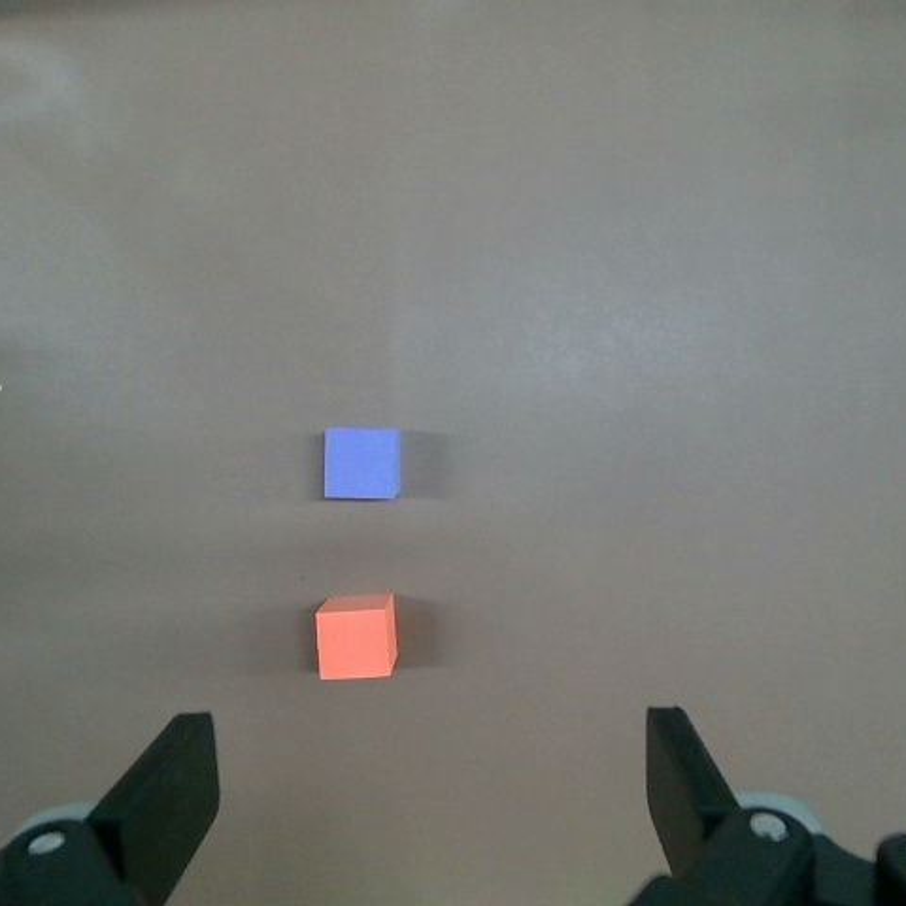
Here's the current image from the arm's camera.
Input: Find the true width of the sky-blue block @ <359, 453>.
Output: around 0.064 m
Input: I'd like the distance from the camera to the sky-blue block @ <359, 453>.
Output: around 0.632 m
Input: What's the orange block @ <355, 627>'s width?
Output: around 0.070 m
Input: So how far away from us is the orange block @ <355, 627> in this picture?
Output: around 0.644 m
